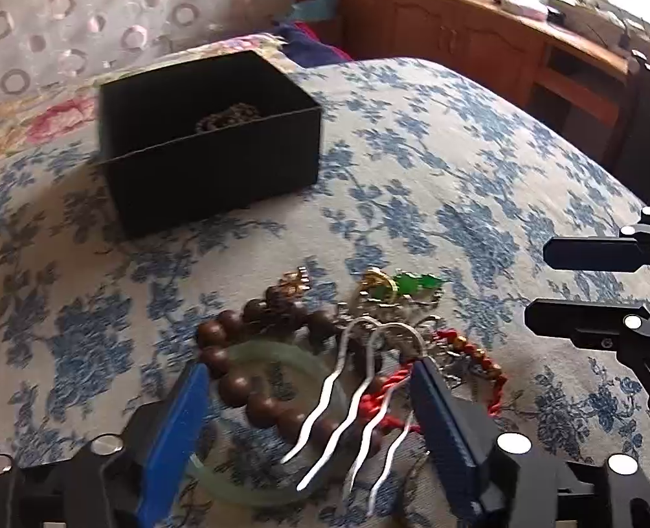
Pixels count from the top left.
(1) What distance is there between the silver hairpin seen at <345, 426> and the wooden beads seen at <243, 385>? Round it.
Solution: around 4 cm
(2) checking depth order, the silver hairpin seen at <345, 426> or the spot at <197, 202> nearer the camera?
Solution: the silver hairpin seen at <345, 426>
(3) Is the wooden beads seen at <243, 385> further back in the scene than the spot at <156, 244>? Yes or no?
Solution: no
(4) From the camera's viewpoint, is the spot at <40, 25> closer in than the spot at <211, 93>? Yes or no?
Solution: no
